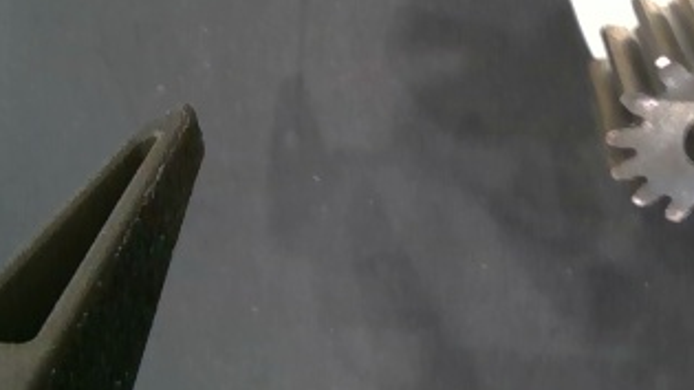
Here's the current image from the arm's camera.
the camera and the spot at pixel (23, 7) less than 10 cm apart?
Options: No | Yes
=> No
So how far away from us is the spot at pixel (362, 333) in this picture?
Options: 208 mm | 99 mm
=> 208 mm
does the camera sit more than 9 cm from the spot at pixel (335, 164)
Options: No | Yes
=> Yes
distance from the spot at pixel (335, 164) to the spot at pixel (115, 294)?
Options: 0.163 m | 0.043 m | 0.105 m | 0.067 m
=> 0.105 m
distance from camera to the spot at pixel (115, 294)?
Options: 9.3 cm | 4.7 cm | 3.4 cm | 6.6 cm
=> 9.3 cm
